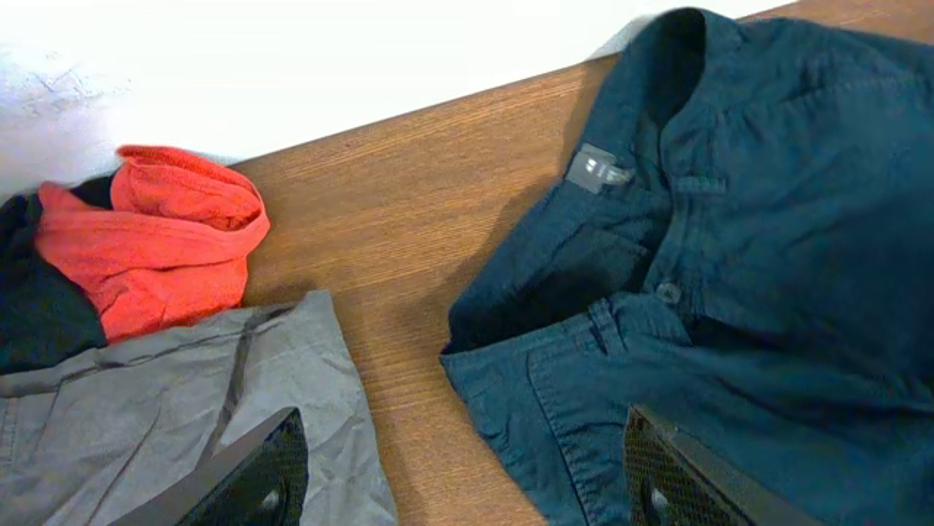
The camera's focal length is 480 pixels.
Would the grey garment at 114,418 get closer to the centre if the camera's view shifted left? yes
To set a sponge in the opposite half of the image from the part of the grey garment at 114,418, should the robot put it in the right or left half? right
